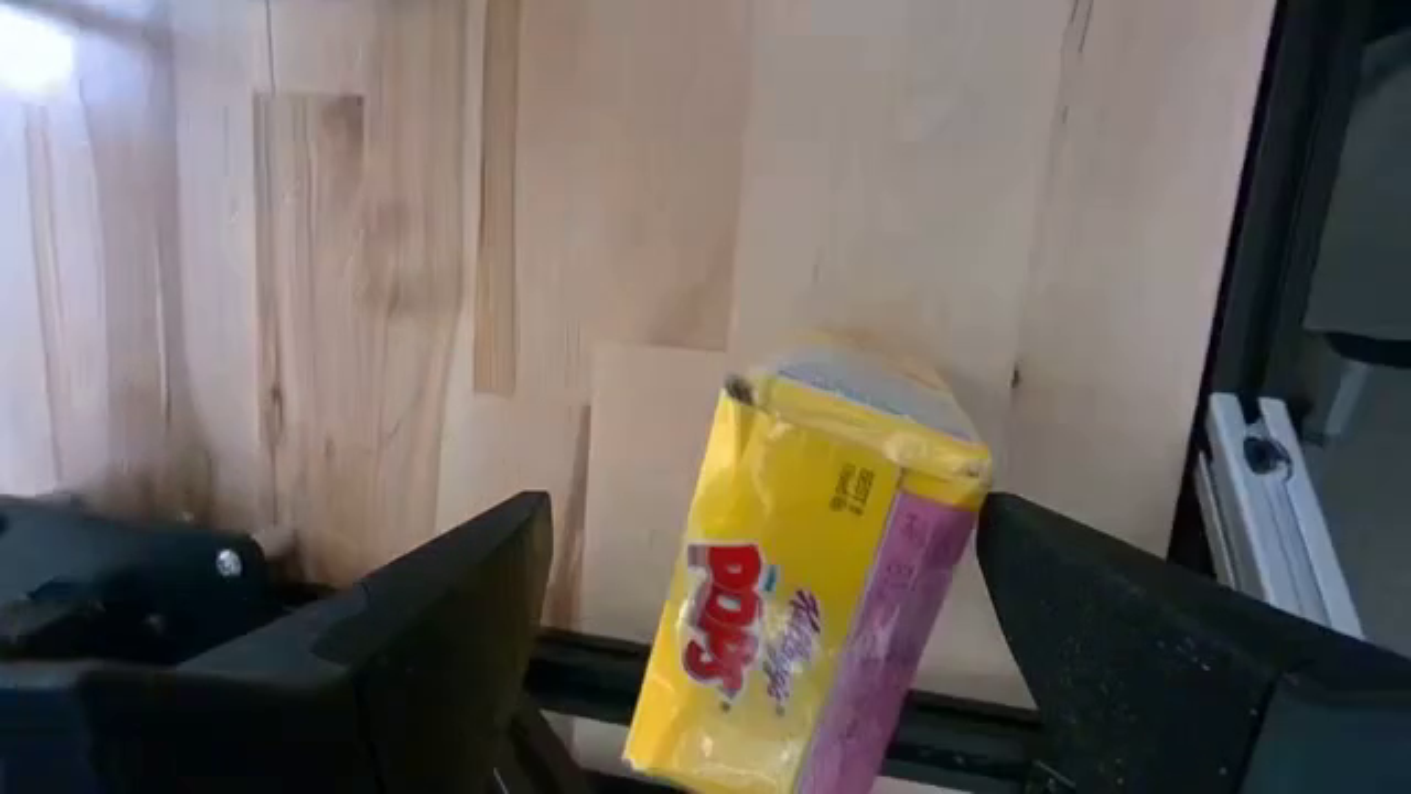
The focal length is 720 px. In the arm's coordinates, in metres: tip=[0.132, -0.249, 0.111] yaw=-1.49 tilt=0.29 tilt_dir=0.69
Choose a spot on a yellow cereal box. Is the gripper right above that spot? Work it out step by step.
Yellow cereal box: at (845, 466)
Where the gripper would land: (776, 525)
Gap right in the picture ≈ 0.010 m
Gap up in the picture ≈ 0.009 m
Picture right, in the arm's axes = (cos(yaw), sin(yaw)) = (cos(-1.49), sin(-1.49)) = (0.081, -0.997)
Picture up, in the arm's axes = (-sin(yaw), cos(yaw)) = (0.997, 0.081)
Move = gap right × picture right + gap up × picture up = 0.010 × (0.081, -0.997) + 0.009 × (0.997, 0.081) = (0.010, -0.009) m
Target = tip + move = (0.132, -0.249) + (0.010, -0.009) = (0.142, -0.258) m
Distance to move = √(0.010² + (-0.009)²) = 0.013 m
Lined up (within 0.02 m)? 0.013 < 0.02, so yes
